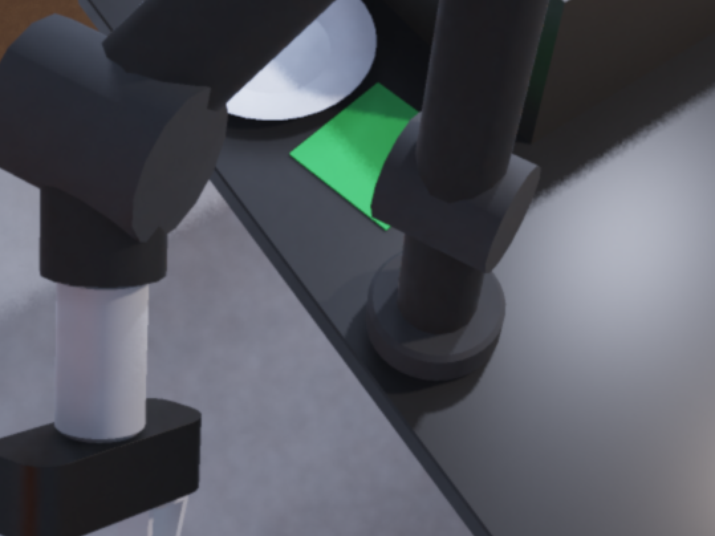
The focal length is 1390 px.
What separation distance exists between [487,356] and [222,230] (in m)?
0.86

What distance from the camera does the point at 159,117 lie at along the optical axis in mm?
606

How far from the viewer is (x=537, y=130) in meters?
1.16

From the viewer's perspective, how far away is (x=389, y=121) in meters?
1.18

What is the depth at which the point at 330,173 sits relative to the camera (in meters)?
1.14

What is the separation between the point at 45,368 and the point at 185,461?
1.07 metres

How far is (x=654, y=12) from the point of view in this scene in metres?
1.14

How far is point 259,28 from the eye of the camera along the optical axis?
2.045 feet

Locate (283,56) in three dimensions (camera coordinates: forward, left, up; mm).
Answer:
(1208, 65, 184)

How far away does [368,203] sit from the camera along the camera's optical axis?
1.13 metres

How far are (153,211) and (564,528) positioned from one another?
0.47 metres

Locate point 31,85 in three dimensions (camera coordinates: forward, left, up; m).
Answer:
(0.619, 0.146, 0.082)

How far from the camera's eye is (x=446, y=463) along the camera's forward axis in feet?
3.31

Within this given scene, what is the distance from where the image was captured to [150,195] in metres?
0.62

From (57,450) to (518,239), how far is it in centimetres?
55.0

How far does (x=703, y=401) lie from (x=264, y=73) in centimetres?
45.7

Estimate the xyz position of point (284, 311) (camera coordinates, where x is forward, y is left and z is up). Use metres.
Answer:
(1.789, 0.094, -0.056)
